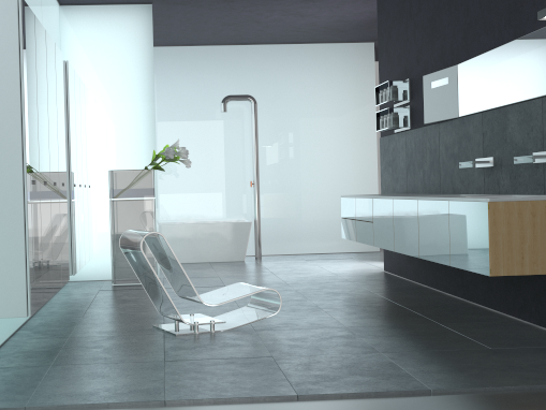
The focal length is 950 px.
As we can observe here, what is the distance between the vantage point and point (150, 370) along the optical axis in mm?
6339

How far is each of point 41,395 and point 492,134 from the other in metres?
5.00

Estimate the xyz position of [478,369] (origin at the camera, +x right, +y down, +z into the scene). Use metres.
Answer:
(1.31, 1.05, 6.18)

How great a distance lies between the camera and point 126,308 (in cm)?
979

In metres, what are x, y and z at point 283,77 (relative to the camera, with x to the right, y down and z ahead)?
(0.19, -2.27, 17.04)

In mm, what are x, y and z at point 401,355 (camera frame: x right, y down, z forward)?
(898, 1056, 6738)

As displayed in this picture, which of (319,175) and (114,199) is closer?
(114,199)

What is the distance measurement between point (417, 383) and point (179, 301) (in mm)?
4942

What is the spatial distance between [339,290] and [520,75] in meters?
3.86

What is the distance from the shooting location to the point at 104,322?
8748 millimetres

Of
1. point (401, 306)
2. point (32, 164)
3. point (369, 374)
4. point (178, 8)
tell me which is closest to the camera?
point (369, 374)

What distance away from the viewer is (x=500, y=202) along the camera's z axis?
6875mm

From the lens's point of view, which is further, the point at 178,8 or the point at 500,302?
the point at 178,8

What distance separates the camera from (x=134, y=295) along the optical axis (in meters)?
11.0

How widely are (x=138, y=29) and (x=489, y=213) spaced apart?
7354 mm

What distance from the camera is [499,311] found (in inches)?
349

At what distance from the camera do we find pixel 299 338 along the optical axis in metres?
7.58

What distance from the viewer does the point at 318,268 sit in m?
14.0

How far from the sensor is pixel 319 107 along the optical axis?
1711cm

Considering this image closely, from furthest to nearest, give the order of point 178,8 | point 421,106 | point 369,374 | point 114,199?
point 178,8
point 114,199
point 421,106
point 369,374

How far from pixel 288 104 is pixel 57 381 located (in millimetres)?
11514

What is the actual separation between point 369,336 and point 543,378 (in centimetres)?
194

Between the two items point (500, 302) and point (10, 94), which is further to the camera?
point (500, 302)
